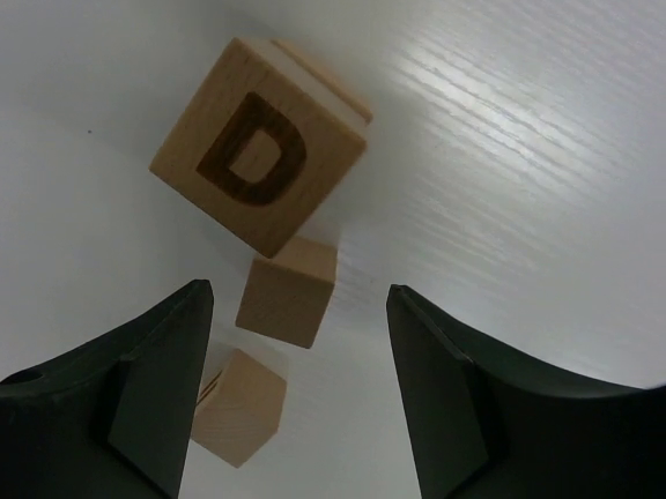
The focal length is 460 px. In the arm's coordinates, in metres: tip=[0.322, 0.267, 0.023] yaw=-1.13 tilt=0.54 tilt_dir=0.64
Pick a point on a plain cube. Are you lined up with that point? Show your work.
Plain cube: at (287, 291)
Going straight down, the gripper lands at: (299, 281)
Offset right in the picture: about -0.005 m
Offset up in the picture: about -0.004 m
Picture right, in the arm's axes = (cos(yaw), sin(yaw)) = (cos(-1.13), sin(-1.13)) = (0.427, -0.904)
Picture up, in the arm's axes = (-sin(yaw), cos(yaw)) = (0.904, 0.427)
Move = offset right * picture right + offset up * picture up = -0.005 * (0.427, -0.904) + (-0.004) * (0.904, 0.427) = (-0.006, 0.003) m
Goal = tip + move = (0.322, 0.267) + (-0.006, 0.003) = (0.316, 0.270) m
Length of the move = sqrt((-0.006)^2 + 0.003^2) = 0.007 m
Lined up (within 0.02 m)? 0.007 < 0.02, so yes
